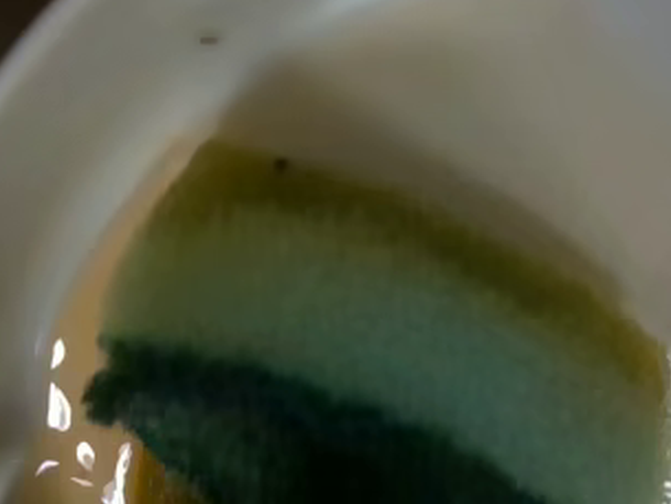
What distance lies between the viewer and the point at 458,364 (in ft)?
0.24

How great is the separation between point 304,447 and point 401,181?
0.03 metres

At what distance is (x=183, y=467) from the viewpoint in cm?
7.8

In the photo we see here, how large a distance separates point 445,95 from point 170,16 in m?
0.03

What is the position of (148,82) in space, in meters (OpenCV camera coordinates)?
(-0.019, -0.017, 0.072)

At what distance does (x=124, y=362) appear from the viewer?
79 mm

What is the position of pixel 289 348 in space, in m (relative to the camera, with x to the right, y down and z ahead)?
(-0.005, 0.010, 0.073)

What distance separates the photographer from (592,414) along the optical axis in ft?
0.26

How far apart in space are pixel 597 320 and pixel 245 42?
4.8 cm

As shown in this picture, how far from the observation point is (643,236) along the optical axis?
0.08 meters

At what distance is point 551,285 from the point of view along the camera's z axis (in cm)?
7.8

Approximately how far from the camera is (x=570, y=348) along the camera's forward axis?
0.255 feet

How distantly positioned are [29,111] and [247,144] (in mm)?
22

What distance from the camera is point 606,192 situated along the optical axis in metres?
0.07

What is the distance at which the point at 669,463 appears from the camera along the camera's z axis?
8.7 cm

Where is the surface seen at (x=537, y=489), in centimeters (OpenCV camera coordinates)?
(2.2, 2.6, 7.9)

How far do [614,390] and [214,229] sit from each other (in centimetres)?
4.8
